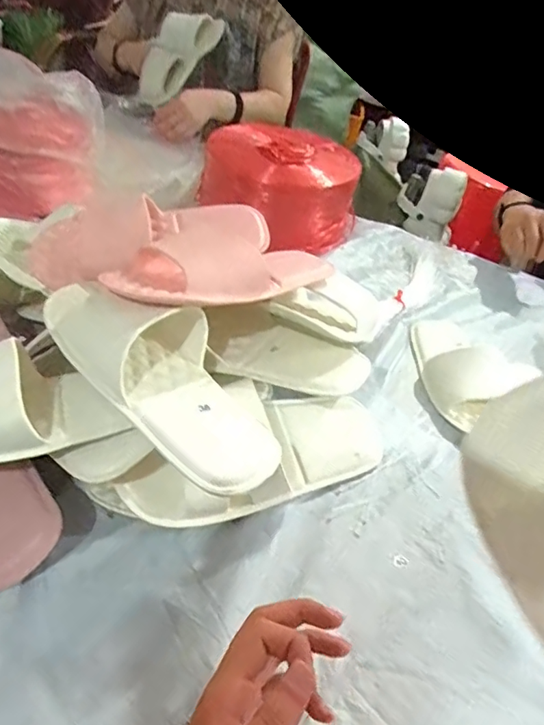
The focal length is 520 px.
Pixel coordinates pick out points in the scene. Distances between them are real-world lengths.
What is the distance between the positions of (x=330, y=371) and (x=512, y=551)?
231mm

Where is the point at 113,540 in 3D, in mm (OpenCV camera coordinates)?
(-134, 151, 439)

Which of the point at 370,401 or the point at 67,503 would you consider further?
the point at 370,401

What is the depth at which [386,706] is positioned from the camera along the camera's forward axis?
37.0 cm

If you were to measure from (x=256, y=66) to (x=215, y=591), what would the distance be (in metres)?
1.265

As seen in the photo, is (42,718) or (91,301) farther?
(91,301)

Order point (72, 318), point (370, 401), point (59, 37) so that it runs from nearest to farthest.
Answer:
point (72, 318)
point (370, 401)
point (59, 37)

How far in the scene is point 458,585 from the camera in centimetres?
45.2

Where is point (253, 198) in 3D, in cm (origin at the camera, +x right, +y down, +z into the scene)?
(-3.1, -27.5, 88.6)

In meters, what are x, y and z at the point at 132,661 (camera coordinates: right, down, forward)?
(-0.101, 0.217, 0.375)

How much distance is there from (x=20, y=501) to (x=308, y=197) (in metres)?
0.630

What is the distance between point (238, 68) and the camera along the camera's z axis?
1.313m

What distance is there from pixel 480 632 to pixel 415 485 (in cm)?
14.7

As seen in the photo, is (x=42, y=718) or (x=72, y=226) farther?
(x=72, y=226)

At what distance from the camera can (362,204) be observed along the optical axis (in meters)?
1.541

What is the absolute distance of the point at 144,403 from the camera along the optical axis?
40.9 cm

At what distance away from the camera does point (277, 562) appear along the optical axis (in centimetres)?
44.1

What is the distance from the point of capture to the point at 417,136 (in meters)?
1.472

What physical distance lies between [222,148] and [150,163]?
25.3cm

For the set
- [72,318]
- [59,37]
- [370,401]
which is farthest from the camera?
[59,37]

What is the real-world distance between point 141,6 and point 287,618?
59.22 inches

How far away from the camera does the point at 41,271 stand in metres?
0.537

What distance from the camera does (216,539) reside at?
0.456 metres
